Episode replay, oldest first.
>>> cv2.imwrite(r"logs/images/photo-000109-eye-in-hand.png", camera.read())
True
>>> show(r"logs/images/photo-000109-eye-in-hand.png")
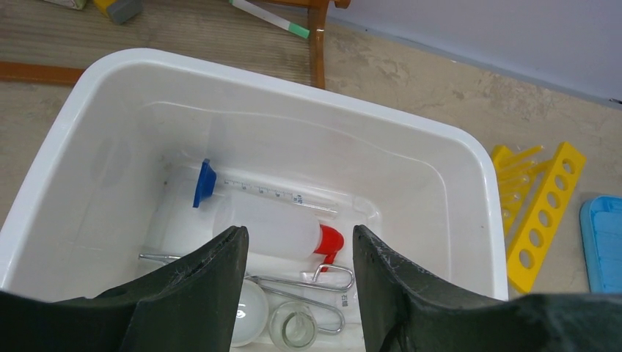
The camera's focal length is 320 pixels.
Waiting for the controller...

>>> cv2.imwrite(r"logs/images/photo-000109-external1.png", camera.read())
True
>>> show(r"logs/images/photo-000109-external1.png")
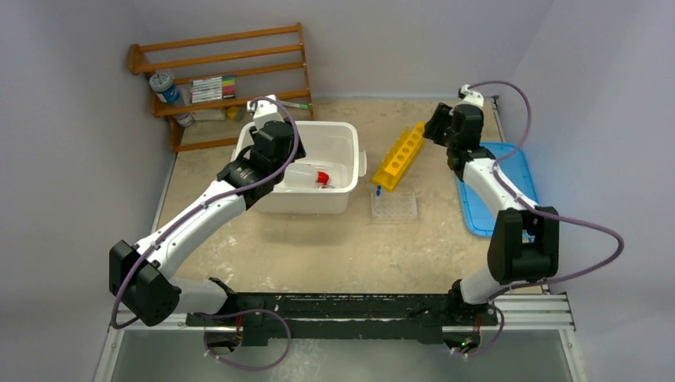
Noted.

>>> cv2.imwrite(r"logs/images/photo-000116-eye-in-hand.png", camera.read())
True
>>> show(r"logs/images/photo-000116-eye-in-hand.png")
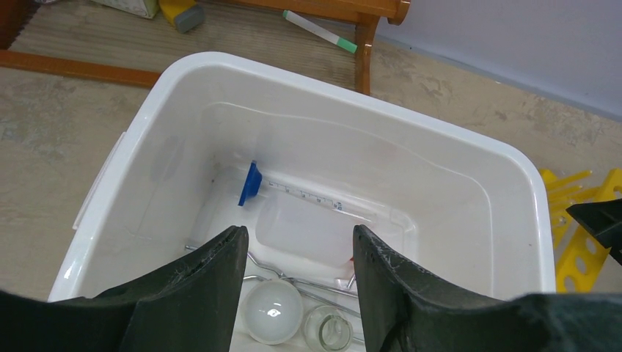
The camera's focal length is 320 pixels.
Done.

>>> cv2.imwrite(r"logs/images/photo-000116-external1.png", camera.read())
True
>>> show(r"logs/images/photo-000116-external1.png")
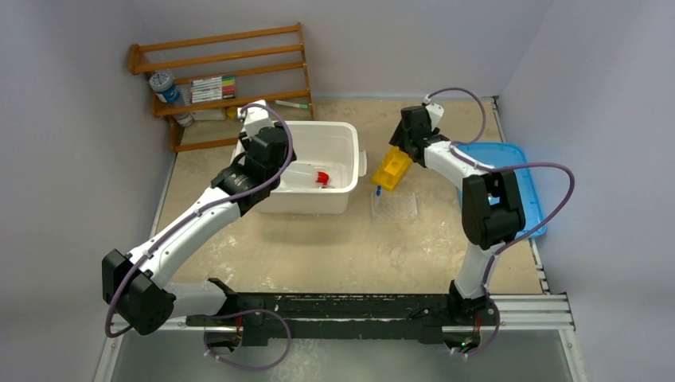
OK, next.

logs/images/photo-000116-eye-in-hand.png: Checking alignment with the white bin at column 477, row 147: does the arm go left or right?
right

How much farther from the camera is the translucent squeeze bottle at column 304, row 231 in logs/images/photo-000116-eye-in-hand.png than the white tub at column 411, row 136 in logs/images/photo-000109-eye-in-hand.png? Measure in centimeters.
9.8 cm

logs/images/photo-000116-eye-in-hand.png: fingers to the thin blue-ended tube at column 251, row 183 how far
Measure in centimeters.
~21.8 cm

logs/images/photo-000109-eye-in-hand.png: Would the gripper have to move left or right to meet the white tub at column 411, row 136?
right

